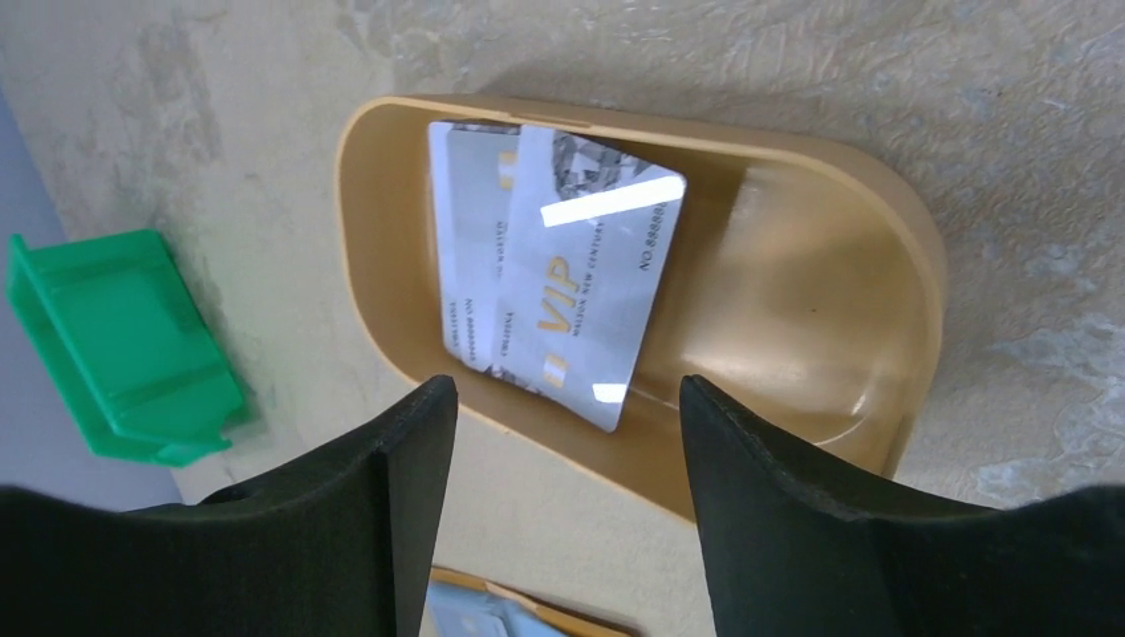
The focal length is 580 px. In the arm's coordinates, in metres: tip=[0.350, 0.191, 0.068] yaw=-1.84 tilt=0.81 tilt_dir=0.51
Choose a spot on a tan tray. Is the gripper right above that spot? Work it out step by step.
Tan tray: pixel (799, 308)
Going straight down, the gripper lands at: (625, 351)
Error right in the picture ≈ 0.041 m
Error up in the picture ≈ 0.016 m
Picture right, in the arm's axes = (cos(yaw), sin(yaw)) = (cos(-1.84), sin(-1.84)) = (-0.266, -0.964)
Picture up, in the arm's axes = (-sin(yaw), cos(yaw)) = (0.964, -0.266)
Move = error right × picture right + error up × picture up = 0.041 × (-0.266, -0.964) + 0.016 × (0.964, -0.266) = (0.005, -0.044) m
New position = tip + move = (0.350, 0.191) + (0.005, -0.044) = (0.355, 0.147) m
Distance to move = √(0.005² + (-0.044)²) = 0.044 m
Lined up (within 0.02 m)? 0.044 ≥ 0.02, so no
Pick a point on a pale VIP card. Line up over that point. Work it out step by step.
Pale VIP card: pixel (596, 199)
Going straight down, the gripper lands at: (625, 351)
Error right in the picture ≈ -0.010 m
Error up in the picture ≈ 0.044 m
Picture right, in the arm's axes = (cos(yaw), sin(yaw)) = (cos(-1.84), sin(-1.84)) = (-0.266, -0.964)
Picture up, in the arm's axes = (-sin(yaw), cos(yaw)) = (0.964, -0.266)
Move = error right × picture right + error up × picture up = -0.010 × (-0.266, -0.964) + 0.044 × (0.964, -0.266) = (0.045, -0.002) m
New position = tip + move = (0.350, 0.191) + (0.045, -0.002) = (0.395, 0.189) m
Distance to move = √(0.045² + (-0.002)²) = 0.045 m
Already lined up (within 0.02 m)? 0.045 ≥ 0.02, so no
